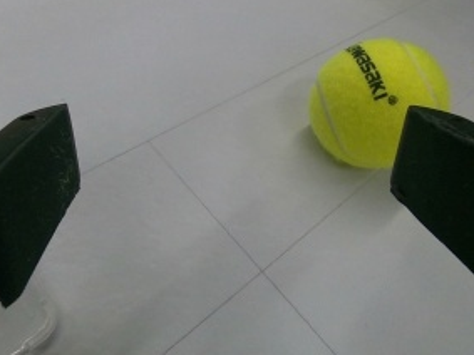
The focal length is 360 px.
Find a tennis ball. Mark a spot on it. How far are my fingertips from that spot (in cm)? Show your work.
Where the fingertips would meet: pixel (228, 138), depth ≈ 10.8 cm
Tennis ball: pixel (381, 76), depth ≈ 16.2 cm
Ahead = object depth − fingertip depth = 16.2 − 10.8 = 5.4 cm
Right of the fingertips ≈ 7.1 cm
Down from the fingertips ≈ -3.0 cm
Straight-line distance = √(ahead² + right² + down²) = √(5.4² + 7.1² + (-3.0)²) = 9.4 cm
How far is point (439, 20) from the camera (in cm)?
32.2
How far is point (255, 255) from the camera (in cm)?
16.5
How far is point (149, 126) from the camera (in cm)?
20.6
